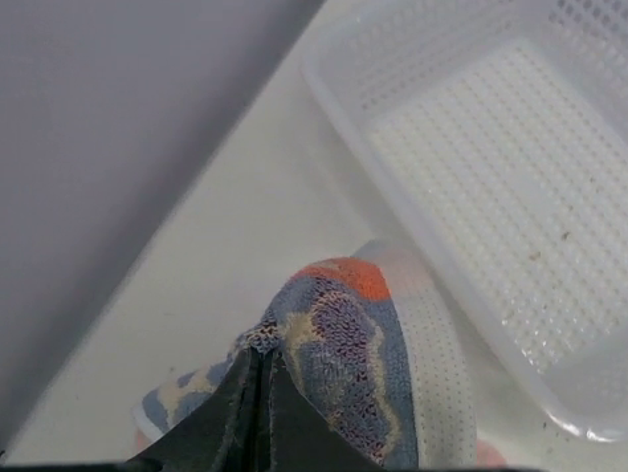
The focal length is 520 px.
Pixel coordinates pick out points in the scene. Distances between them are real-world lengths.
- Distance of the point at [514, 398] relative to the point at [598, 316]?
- Approximately 0.094 meters
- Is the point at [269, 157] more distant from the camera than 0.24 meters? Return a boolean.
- True
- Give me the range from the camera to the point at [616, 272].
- Approximately 0.422 meters
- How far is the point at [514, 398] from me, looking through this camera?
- Approximately 0.396 meters
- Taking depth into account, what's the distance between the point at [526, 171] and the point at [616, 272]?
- Approximately 0.111 meters
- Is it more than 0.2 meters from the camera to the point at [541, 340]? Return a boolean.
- True
